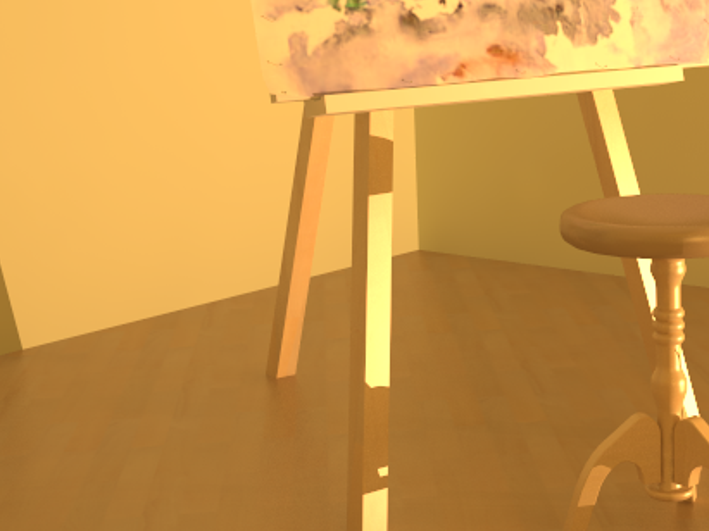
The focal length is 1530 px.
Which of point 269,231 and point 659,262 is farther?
point 269,231

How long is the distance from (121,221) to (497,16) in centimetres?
174

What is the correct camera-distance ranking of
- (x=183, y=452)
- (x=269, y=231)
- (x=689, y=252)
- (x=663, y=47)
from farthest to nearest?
(x=269, y=231), (x=183, y=452), (x=663, y=47), (x=689, y=252)

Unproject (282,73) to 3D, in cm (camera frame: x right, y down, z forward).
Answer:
(-12, -31, 249)

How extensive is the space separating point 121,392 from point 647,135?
1.72m

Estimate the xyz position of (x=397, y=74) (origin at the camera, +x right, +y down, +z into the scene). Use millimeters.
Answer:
(73, -323, 2592)

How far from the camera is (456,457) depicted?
2985 mm

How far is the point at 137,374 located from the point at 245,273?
0.87 meters

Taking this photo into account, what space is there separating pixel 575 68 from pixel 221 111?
178 centimetres

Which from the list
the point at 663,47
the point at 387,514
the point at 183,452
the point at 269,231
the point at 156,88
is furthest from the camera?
the point at 269,231

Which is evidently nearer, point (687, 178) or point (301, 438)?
point (301, 438)

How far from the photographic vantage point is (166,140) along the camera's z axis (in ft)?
14.0

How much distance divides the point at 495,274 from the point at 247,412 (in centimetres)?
145

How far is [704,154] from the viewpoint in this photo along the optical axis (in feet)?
13.9

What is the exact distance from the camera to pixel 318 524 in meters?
2.68

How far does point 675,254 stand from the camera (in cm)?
226

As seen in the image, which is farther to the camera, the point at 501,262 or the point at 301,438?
the point at 501,262

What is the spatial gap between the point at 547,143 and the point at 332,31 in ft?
7.16

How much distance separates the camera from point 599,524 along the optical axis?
2596 millimetres

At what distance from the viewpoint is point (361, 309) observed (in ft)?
8.63

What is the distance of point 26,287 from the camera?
4.00 metres

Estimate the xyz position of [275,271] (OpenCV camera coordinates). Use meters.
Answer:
(-0.23, 0.02, 4.61)

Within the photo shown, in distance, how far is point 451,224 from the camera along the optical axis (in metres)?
4.95
